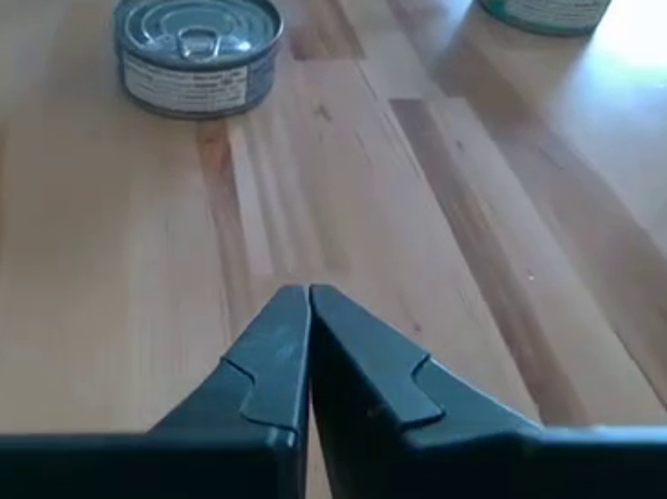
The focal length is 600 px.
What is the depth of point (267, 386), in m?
0.067
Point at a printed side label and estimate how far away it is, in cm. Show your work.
Position in the image: (179, 90)
Edges: (124, 79), (245, 92)
Span in pixels = √((245 − 124)² + (92 − 79)²) = 122 px
Physical span ≈ 6.1 cm
Depth = focal length × physical span ÷ span in pixels = 600 × 6.1 ÷ 122 = 30.0 cm
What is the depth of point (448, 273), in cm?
23.4
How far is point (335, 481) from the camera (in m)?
0.085
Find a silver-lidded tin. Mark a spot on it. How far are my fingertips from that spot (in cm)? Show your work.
Where the fingertips would meet: at (316, 309), depth ≈ 10.9 cm
Silver-lidded tin: at (200, 26), depth ≈ 30.1 cm
Ahead = object depth − fingertip depth = 30.1 − 10.9 = 19.2 cm
Right of the fingertips ≈ -4.0 cm
Down from the fingertips ≈ -11.1 cm
Total distance = √(ahead² + right² + down²) = √(19.2² + (-4.0)² + (-11.1)²) = 22.5 cm
